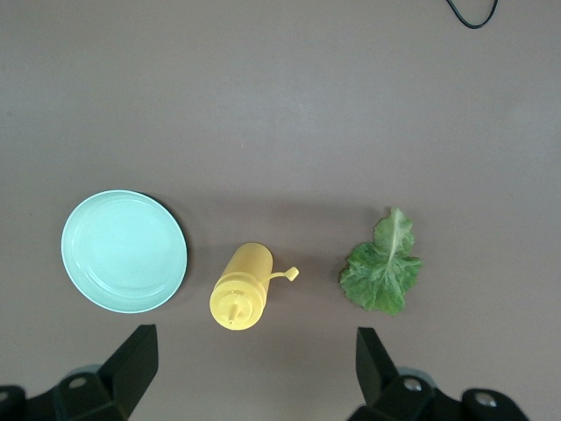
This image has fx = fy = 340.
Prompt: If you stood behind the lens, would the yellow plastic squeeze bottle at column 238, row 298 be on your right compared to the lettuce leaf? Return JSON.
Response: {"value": "no"}

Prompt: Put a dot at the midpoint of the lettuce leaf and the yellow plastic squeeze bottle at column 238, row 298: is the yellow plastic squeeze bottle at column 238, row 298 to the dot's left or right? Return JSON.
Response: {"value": "left"}

